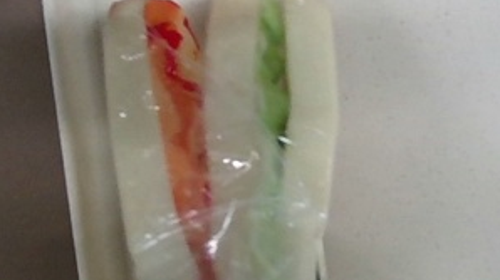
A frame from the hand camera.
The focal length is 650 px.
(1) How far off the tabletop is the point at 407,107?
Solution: approx. 0 millimetres
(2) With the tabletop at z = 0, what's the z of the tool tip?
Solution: approx. 37 millimetres
